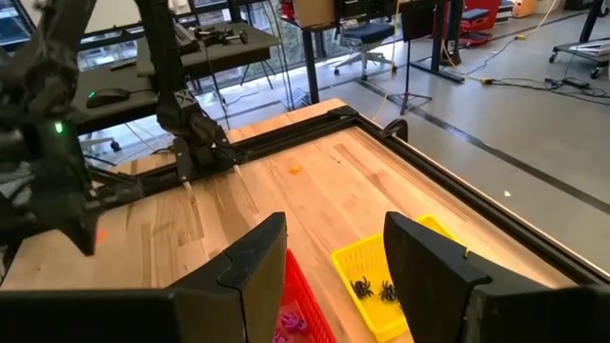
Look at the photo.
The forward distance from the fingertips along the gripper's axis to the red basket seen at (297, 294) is 21.5 cm.
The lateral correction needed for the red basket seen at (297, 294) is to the left.
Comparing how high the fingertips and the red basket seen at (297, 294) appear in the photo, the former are higher.
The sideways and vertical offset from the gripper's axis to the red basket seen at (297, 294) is 2.8 cm left and 22.9 cm down.
